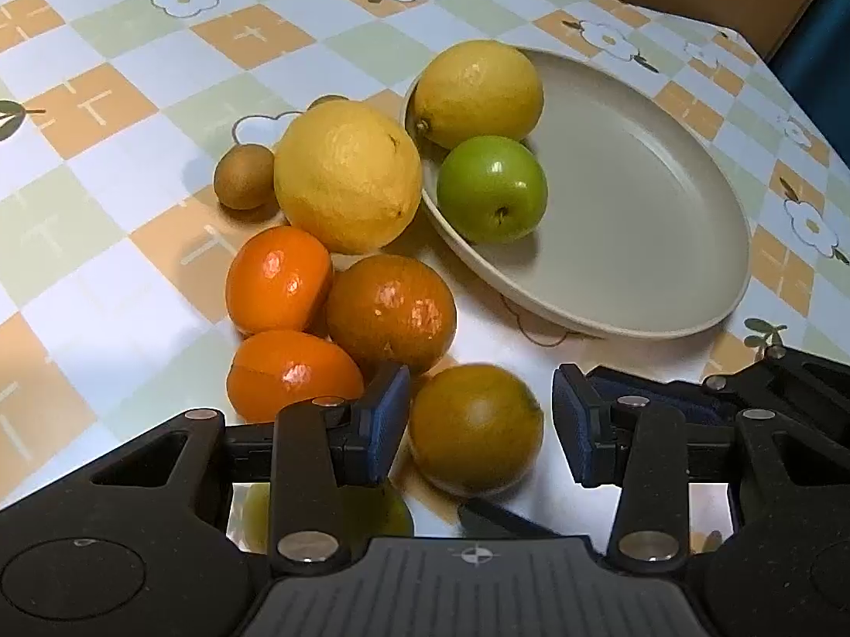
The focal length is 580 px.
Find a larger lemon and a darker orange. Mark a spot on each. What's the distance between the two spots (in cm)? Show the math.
Larger lemon: pixel (349, 177), depth: about 19.3 cm
Darker orange: pixel (389, 313), depth: about 18.3 cm
Offset across the image: about 4.7 cm
Depth offset = 19.3 - 18.3 = 1.0 cm
Total distance = sqrt(offset across the image^2 + depth offset^2) = sqrt(4.7^2 + 1.0^2) = 4.8 cm
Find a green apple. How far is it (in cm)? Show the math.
Position in the image: (492, 189)
Edge pixels: (436, 190), (548, 190)
Apparent span = 548 - 436 = 112 px
Real span: about 4.6 cm
Distance from the camera = focal length * real span / apparent span = 580 * 4.6 / 112 = 23.8 cm
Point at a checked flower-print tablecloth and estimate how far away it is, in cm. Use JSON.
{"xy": [66, 150], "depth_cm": 21.2}
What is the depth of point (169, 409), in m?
0.169
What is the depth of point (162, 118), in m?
0.243
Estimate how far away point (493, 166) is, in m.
0.229
